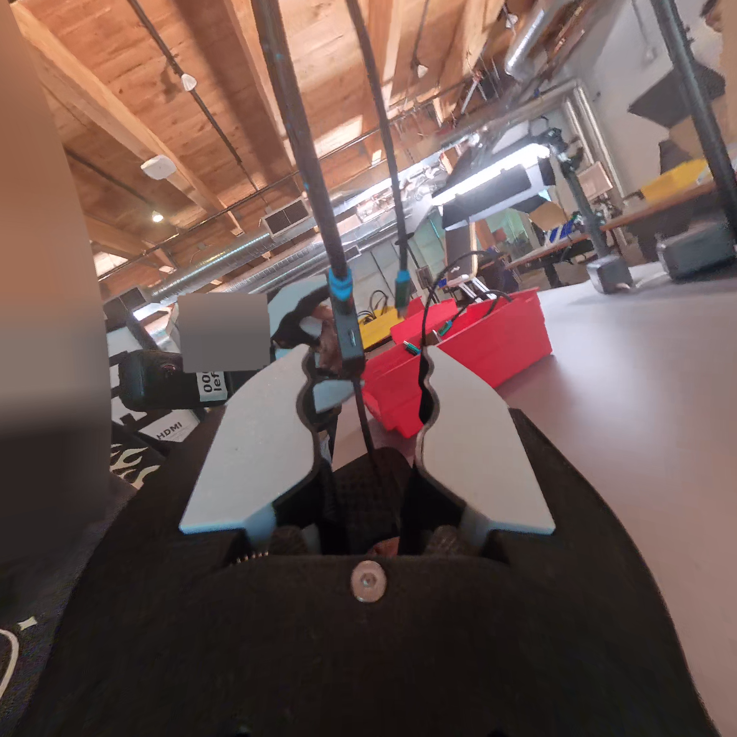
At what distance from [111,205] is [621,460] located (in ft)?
16.34

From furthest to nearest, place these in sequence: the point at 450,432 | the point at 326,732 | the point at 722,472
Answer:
1. the point at 722,472
2. the point at 450,432
3. the point at 326,732

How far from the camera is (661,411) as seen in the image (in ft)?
0.84

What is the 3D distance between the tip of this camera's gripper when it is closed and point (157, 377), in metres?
0.17

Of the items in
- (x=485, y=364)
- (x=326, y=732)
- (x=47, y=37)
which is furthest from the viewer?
(x=47, y=37)

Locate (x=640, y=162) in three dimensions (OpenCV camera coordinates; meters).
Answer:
(3.751, -2.846, 4.265)

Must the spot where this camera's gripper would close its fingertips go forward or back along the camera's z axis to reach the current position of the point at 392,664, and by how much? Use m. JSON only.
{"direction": "back", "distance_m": 0.103}

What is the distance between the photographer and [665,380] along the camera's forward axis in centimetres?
28.9

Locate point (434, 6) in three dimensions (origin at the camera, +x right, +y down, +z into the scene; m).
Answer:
(0.689, -3.793, 3.239)

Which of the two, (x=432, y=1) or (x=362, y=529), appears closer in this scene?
(x=362, y=529)

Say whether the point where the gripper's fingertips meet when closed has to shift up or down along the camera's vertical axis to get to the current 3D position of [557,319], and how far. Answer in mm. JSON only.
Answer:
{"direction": "up", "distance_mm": 89}

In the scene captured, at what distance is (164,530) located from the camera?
6.0 cm

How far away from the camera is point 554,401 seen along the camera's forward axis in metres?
0.35

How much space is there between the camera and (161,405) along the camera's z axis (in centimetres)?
22.6

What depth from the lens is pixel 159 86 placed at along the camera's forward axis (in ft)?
8.53

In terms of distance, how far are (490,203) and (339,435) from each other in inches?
26.87

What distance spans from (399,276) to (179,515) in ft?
0.77

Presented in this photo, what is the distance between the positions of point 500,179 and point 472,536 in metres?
0.91

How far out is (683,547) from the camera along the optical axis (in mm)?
161

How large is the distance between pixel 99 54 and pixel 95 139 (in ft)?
2.54

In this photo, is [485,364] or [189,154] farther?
[189,154]

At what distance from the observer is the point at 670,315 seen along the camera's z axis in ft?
1.32

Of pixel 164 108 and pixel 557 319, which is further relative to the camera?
pixel 164 108

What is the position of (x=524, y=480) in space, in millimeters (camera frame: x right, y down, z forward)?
(36, 26, 71)

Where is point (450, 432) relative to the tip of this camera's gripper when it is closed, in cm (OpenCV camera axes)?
(2.2, 2.6, -6.1)

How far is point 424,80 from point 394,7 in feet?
6.72

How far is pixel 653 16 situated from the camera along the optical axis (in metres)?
3.54
